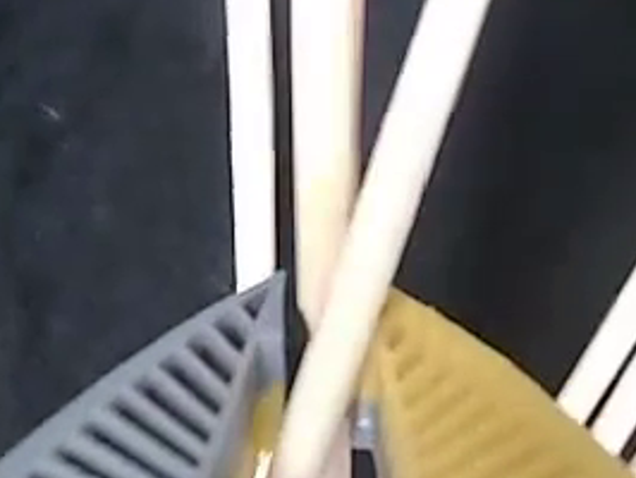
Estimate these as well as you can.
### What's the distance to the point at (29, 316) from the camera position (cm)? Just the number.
16.7

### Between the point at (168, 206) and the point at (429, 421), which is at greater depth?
point at (168, 206)

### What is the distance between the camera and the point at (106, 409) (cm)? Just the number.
10.7

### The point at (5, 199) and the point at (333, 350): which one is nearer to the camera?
point at (333, 350)

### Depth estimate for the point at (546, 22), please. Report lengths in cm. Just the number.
14.1

